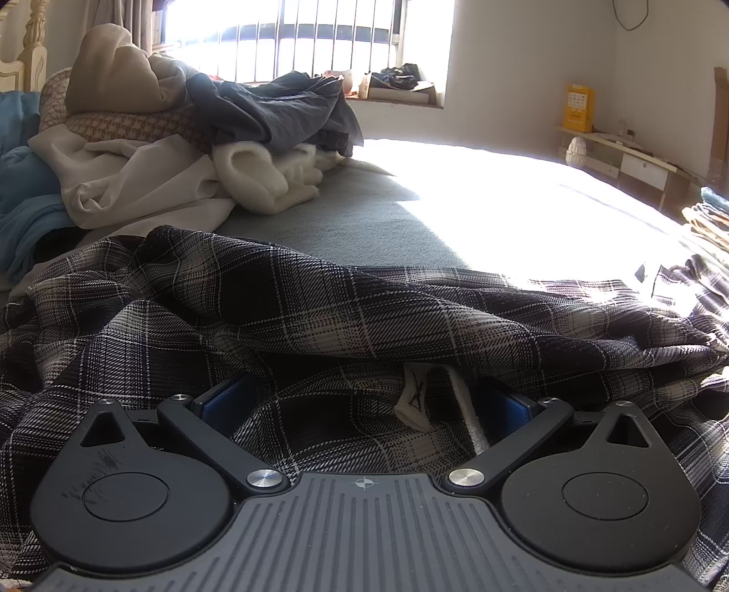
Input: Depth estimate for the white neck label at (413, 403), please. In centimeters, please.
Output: 12.2 cm from the camera.
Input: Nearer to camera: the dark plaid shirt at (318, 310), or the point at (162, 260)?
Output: Closer: the dark plaid shirt at (318, 310)
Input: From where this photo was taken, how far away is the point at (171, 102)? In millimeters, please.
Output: The camera is 291 mm from the point at (171, 102).
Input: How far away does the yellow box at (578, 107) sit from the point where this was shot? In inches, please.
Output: That's 53.4 in.
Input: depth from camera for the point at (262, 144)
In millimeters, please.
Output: Estimated at 278 mm.
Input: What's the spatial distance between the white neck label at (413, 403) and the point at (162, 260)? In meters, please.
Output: I get 0.147 m.
